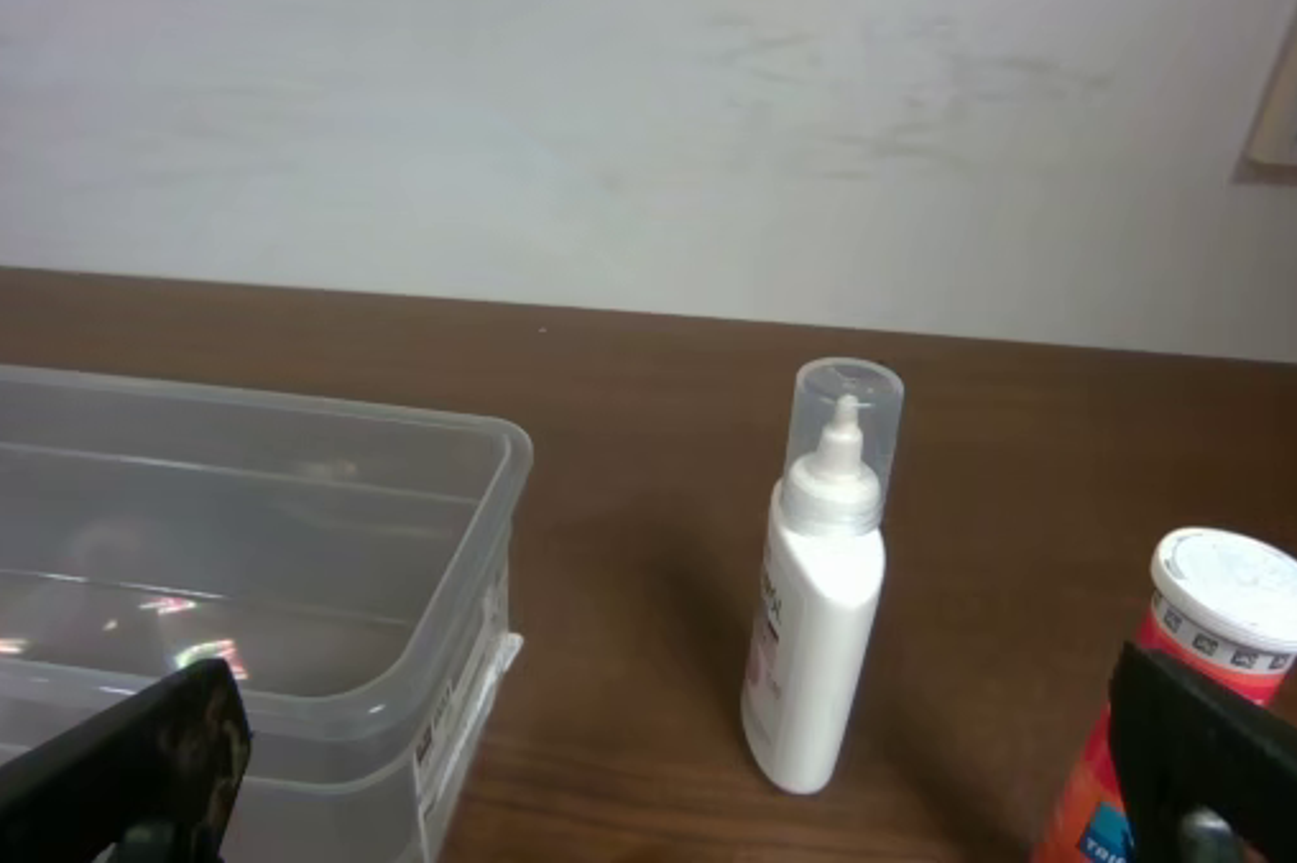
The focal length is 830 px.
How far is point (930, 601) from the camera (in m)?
0.37
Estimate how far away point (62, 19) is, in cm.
56.9
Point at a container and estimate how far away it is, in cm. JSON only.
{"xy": [103, 529], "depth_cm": 32.8}
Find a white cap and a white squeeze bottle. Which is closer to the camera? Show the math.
White cap: pixel (1244, 591), depth ≈ 17.1 cm
White squeeze bottle: pixel (823, 545), depth ≈ 23.7 cm
Compare the depths: 17.1 < 23.7
Closer to the camera: white cap
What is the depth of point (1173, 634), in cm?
17.4
